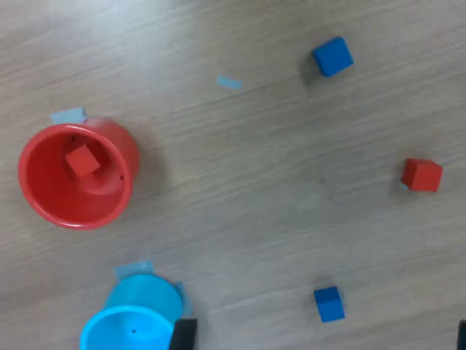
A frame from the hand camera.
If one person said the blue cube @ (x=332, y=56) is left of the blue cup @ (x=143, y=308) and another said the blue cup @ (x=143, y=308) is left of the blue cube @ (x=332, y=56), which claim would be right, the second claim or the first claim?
The second claim.
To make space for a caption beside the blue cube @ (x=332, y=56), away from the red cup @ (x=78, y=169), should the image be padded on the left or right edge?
Right.
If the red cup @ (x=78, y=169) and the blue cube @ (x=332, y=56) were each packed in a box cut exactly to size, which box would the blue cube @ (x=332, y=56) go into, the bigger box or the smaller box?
The smaller box.
